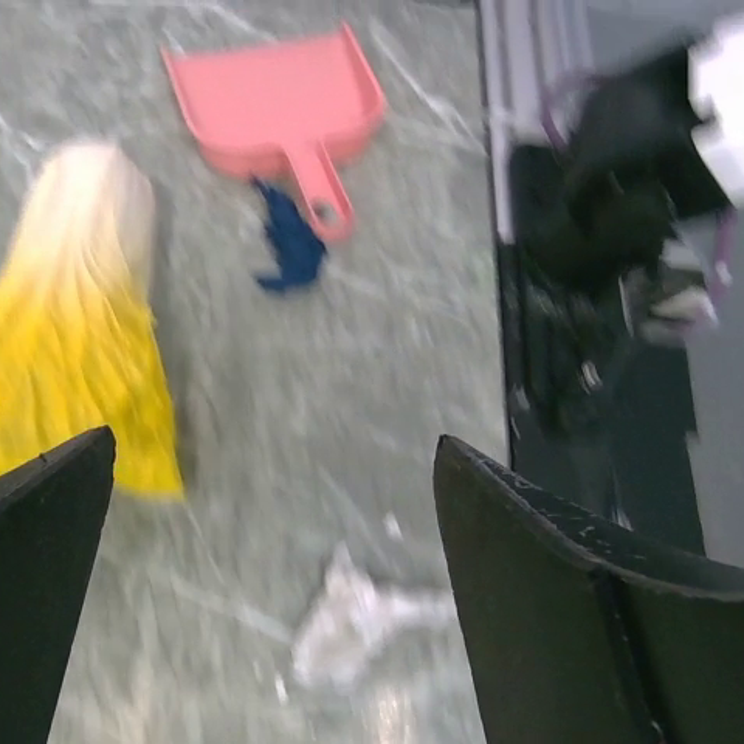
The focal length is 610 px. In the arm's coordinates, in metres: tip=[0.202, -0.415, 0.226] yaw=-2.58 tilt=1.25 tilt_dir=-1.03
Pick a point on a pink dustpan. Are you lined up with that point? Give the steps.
Pink dustpan: at (293, 107)
Where the gripper would land if lowered straight down: (262, 541)
Offset right in the picture ≈ 0.012 m
Offset up in the picture ≈ 0.309 m
Picture right, in the arm's axes = (cos(yaw), sin(yaw)) = (cos(-2.58), sin(-2.58)) = (-0.846, -0.533)
Picture up, in the arm's axes = (-sin(yaw), cos(yaw)) = (0.533, -0.846)
Move = offset right × picture right + offset up × picture up = 0.012 × (-0.846, -0.533) + 0.309 × (0.533, -0.846) = (0.155, -0.268) m
New position = tip + move = (0.202, -0.415) + (0.155, -0.268) = (0.357, -0.683) m
Length of the move = √(0.155² + (-0.268)²) = 0.310 m
Lined up (within 0.02 m)? 0.310 ≥ 0.02, so no
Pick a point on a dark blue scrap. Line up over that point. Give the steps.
Dark blue scrap: at (301, 251)
Where the gripper would land if lowered straight down: (262, 541)
Offset right in the picture ≈ 0.019 m
Offset up in the picture ≈ 0.180 m
Picture right, in the arm's axes = (cos(yaw), sin(yaw)) = (cos(-2.58), sin(-2.58)) = (-0.846, -0.533)
Picture up, in the arm's axes = (-sin(yaw), cos(yaw)) = (0.533, -0.846)
Move = offset right × picture right + offset up × picture up = 0.019 × (-0.846, -0.533) + 0.180 × (0.533, -0.846) = (0.080, -0.162) m
New position = tip + move = (0.202, -0.415) + (0.080, -0.162) = (0.282, -0.577) m
Length of the move = √(0.080² + (-0.162)²) = 0.181 m
Lined up already (within 0.02 m)? 0.181 ≥ 0.02, so no
